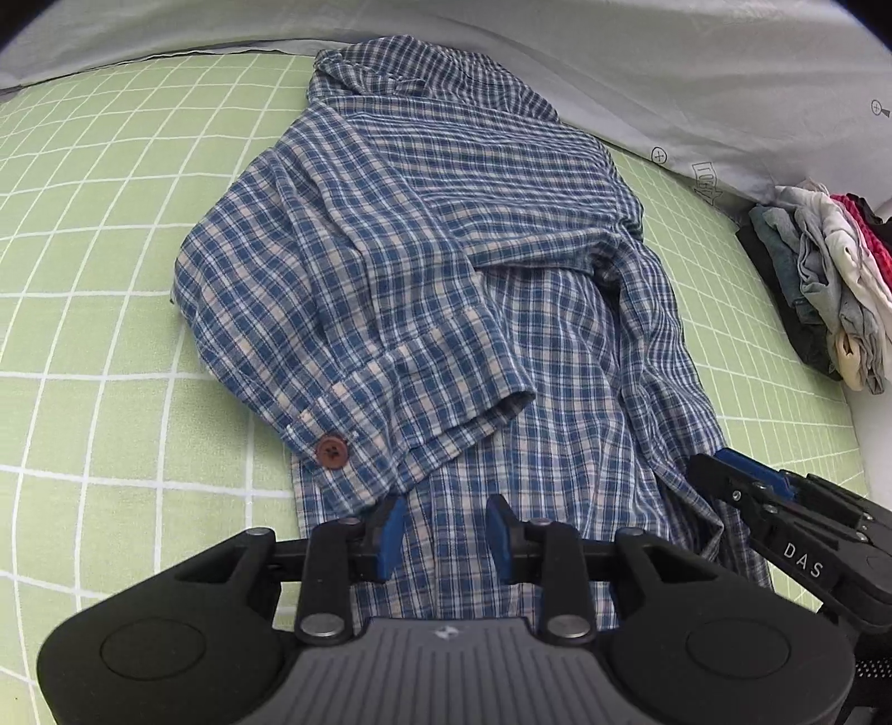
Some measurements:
How much is the width of the sleeve cuff at (391,430) in cm?
=> 5.0 centimeters
What's your best estimate of how long the sleeve cuff at (391,430) is in cm?
=> 9.5 centimeters
Between the sleeve cuff at (391,430) and the plaid shirt at (446,235), how far is it in cm?
=> 9.1 centimeters
